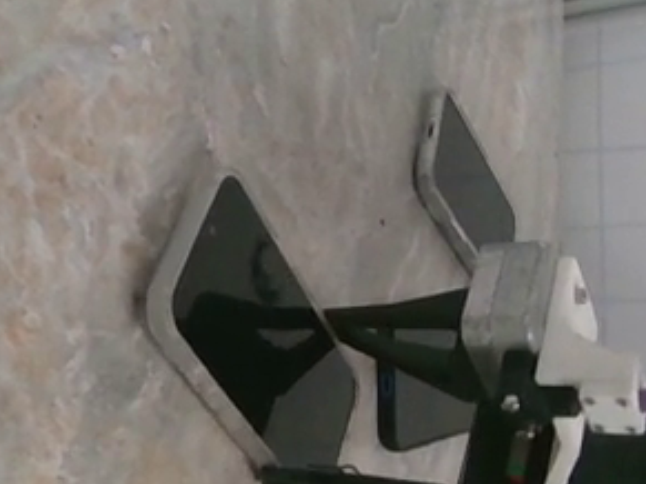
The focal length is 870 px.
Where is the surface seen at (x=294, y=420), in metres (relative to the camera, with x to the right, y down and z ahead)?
(-0.012, 0.075, 0.362)

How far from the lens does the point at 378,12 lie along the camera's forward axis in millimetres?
479

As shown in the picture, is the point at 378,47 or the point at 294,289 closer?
the point at 294,289

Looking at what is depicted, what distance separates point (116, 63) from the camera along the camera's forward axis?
28.8 cm

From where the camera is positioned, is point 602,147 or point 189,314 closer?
point 189,314

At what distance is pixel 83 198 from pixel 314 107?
16.2cm

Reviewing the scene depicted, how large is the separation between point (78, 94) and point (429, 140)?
27.7 centimetres

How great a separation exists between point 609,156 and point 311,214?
1.810ft

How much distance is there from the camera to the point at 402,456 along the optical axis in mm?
480

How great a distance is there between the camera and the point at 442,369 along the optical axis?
390mm

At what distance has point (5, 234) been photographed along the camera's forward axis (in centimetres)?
24.1

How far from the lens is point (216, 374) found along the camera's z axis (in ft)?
1.024

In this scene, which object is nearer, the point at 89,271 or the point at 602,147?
the point at 89,271

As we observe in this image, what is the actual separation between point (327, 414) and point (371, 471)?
7.1 centimetres

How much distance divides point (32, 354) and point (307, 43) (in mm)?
216

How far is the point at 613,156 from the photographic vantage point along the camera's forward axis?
2.861ft

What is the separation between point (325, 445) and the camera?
387 millimetres

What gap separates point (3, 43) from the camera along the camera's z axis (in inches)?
9.63

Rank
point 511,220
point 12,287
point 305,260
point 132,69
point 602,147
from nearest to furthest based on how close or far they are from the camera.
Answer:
point 12,287 < point 132,69 < point 305,260 < point 511,220 < point 602,147

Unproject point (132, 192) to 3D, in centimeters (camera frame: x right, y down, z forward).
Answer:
(-6.5, -1.7, 29.1)

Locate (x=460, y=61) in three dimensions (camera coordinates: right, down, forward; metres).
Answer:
(0.089, -0.118, 0.592)

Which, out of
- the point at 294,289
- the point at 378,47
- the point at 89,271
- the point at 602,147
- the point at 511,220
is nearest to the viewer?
the point at 89,271

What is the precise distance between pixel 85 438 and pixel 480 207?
36.3 cm
